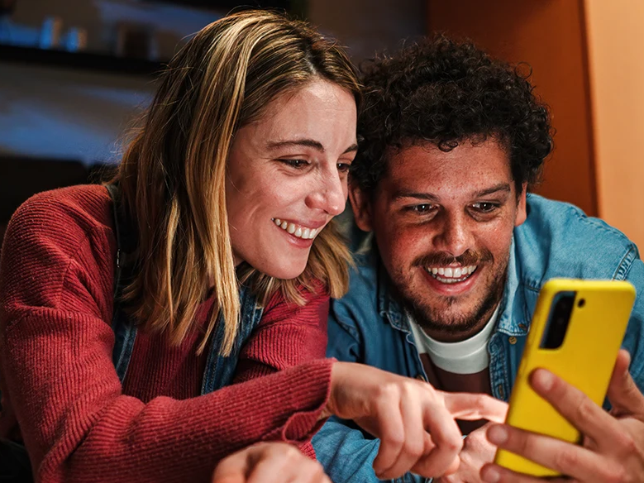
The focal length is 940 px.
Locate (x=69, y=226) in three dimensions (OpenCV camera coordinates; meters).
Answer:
(-0.28, -0.02, 1.04)

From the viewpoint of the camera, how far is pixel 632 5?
2.93 metres

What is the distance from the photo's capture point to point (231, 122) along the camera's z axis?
110 cm

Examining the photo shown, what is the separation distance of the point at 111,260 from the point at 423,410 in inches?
18.9

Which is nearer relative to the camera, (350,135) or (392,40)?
(350,135)

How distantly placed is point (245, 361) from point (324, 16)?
3.18 metres

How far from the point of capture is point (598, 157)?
2847 millimetres

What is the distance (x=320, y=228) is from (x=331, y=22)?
121 inches

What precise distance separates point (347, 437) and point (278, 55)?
0.47 meters

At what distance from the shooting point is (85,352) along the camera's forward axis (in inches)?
34.7

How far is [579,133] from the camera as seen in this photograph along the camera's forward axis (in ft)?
9.58

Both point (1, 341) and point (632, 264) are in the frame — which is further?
point (632, 264)

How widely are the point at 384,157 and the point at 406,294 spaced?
199 millimetres

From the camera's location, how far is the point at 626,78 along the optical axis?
9.58ft

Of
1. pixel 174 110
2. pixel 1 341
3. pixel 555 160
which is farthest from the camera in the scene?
pixel 555 160

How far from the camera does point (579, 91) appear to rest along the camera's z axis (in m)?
2.91

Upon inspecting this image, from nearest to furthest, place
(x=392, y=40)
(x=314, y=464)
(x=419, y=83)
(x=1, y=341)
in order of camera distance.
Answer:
(x=314, y=464)
(x=1, y=341)
(x=419, y=83)
(x=392, y=40)

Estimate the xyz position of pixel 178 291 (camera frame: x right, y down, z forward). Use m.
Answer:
(-0.17, 0.06, 1.11)

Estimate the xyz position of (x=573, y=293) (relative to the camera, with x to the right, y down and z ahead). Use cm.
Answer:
(20, 4, 74)

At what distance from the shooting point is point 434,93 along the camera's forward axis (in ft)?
4.37

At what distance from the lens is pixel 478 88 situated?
1358 mm

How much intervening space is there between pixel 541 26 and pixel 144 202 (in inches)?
89.0

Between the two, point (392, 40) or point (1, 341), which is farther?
point (392, 40)
